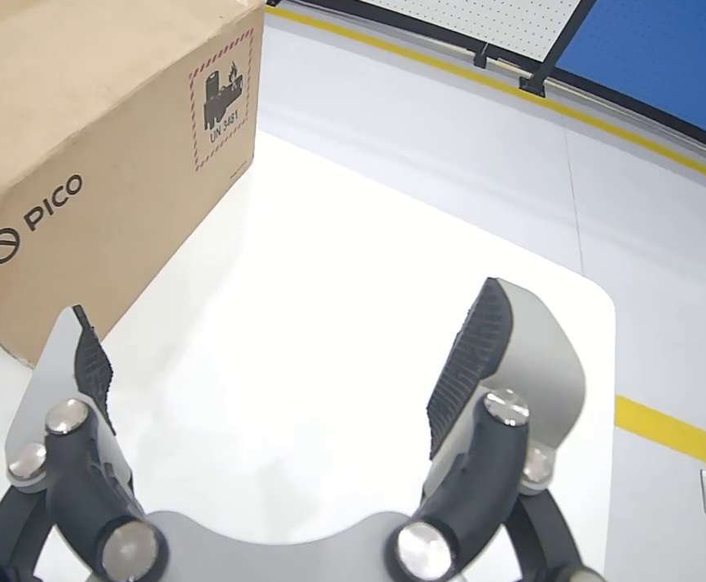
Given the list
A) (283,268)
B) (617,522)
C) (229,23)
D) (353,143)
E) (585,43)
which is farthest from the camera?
(585,43)

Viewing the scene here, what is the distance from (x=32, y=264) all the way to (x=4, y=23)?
14.3 cm

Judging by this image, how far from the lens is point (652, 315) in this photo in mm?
1367

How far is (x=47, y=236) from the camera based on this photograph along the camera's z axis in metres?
0.187

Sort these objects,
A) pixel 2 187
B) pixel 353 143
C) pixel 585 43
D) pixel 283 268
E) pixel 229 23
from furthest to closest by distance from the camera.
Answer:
pixel 585 43 → pixel 353 143 → pixel 283 268 → pixel 229 23 → pixel 2 187

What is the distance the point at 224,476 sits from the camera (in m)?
0.265

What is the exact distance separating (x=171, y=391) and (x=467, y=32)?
2335 mm

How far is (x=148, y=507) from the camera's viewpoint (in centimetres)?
24.4

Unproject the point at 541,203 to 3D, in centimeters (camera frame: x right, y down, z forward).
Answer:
(68.7, -31.2, 154.2)

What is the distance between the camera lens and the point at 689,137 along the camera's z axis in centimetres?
215.1

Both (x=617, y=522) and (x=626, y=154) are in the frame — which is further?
(x=626, y=154)

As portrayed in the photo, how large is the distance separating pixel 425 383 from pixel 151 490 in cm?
21.7

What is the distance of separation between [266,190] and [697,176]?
2.342 meters

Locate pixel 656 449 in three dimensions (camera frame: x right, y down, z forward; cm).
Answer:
(77.2, 41.0, 110.6)

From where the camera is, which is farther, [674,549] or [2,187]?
[674,549]

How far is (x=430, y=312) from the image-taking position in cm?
37.9

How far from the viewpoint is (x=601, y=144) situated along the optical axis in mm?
1885

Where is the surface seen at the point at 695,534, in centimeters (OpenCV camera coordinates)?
(81.0, 57.6, 100.9)

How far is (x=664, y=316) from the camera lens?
138.0cm

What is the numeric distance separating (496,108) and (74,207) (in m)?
1.986

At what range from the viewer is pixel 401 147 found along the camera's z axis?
5.002ft

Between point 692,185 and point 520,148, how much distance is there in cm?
86.6

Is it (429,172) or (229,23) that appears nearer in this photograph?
(229,23)
